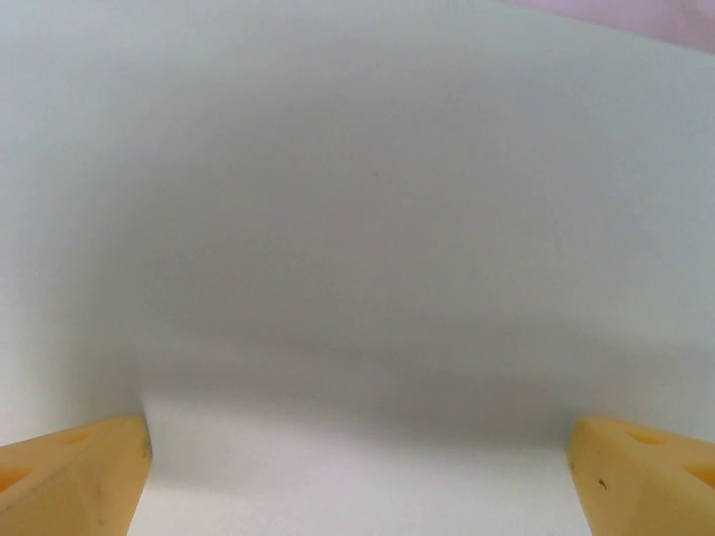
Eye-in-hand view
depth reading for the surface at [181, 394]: 9 cm
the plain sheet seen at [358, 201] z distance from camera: 8 cm
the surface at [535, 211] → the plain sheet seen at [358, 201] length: 3 cm
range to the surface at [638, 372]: 9 cm
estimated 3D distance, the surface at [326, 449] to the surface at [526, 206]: 6 cm
